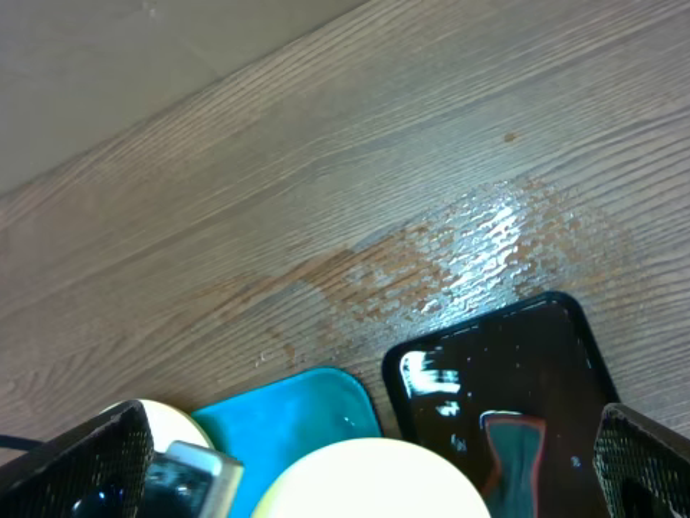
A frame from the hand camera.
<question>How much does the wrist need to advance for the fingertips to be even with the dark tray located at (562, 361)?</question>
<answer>27 centimetres from the fingertips.</answer>
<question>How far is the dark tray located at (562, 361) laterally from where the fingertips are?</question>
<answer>I'd say 17 centimetres right.</answer>
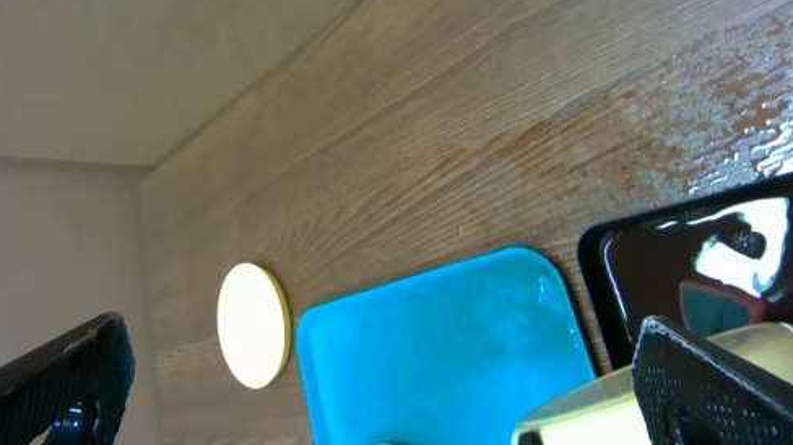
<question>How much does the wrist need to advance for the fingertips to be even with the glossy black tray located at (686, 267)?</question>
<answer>27 centimetres from the fingertips.</answer>
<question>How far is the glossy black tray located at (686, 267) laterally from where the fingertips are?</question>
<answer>I'd say 24 centimetres right.</answer>
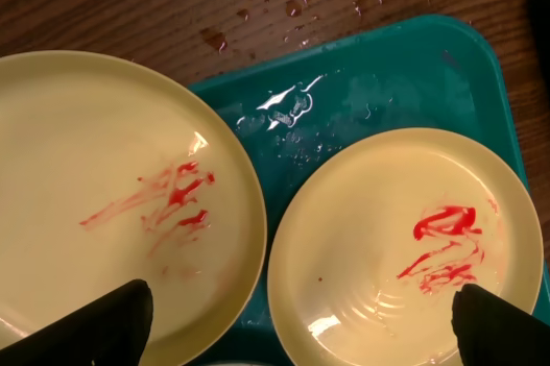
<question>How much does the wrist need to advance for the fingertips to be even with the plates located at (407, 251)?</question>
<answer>12 centimetres from the fingertips.</answer>
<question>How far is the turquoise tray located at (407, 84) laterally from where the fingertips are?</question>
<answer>I'd say 7 centimetres right.</answer>
